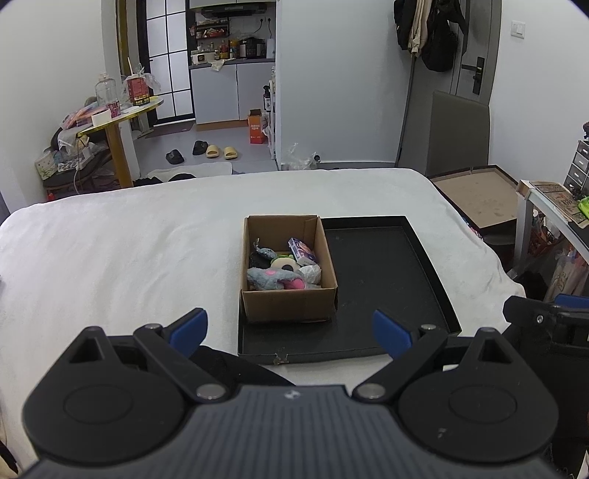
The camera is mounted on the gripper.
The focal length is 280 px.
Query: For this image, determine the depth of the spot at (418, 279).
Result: 21.5 in.
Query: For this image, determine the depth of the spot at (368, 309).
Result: 19.5 in.
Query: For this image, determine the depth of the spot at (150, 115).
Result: 111.3 in.
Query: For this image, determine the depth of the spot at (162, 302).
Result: 19.9 in.
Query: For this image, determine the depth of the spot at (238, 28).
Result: 91.3 in.
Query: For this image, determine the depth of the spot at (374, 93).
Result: 62.8 in.
